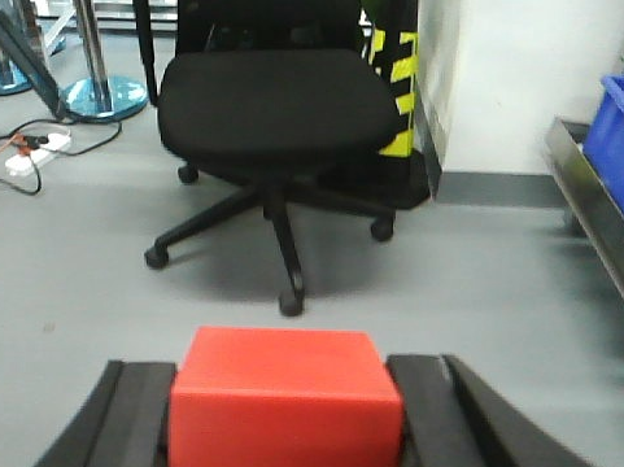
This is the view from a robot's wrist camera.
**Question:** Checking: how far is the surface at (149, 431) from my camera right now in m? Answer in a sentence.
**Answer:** The surface at (149, 431) is at a depth of 0.09 meters.

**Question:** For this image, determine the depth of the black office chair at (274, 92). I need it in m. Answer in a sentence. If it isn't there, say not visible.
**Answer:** The scene depth at the black office chair at (274, 92) is 1.39 meters.

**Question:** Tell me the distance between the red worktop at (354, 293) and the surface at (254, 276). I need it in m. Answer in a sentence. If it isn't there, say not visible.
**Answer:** not visible

